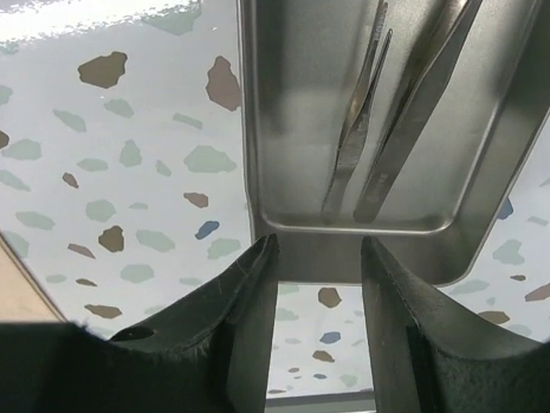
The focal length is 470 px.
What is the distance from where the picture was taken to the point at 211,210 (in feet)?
0.68

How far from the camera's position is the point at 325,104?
0.16 m

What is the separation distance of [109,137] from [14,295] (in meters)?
0.13

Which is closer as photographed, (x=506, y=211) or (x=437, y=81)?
(x=437, y=81)

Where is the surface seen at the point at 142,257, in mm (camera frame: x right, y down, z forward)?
(-64, 25, 235)

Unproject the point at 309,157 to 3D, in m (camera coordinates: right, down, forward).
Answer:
(0.014, -0.019, 0.180)

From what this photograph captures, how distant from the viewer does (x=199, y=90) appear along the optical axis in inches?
6.38

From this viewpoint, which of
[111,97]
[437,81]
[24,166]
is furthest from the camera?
[24,166]

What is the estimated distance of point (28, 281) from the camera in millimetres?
251

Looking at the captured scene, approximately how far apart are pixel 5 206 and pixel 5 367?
0.20 meters

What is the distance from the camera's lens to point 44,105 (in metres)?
0.17

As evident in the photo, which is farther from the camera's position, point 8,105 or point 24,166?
point 24,166

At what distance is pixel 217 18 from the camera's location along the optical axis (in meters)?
0.14

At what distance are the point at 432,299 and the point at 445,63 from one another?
87mm

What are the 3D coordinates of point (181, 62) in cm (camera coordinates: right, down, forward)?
(-3.0, -4.7, 15.4)

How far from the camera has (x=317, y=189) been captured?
7.59 inches

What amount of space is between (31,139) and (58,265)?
8.3 centimetres

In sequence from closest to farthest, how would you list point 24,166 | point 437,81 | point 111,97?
point 437,81, point 111,97, point 24,166

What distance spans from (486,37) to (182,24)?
0.10 m

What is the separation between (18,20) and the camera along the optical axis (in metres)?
0.15

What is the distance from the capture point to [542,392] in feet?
0.11

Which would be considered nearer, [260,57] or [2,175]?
[260,57]

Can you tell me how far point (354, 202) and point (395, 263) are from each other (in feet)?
0.27
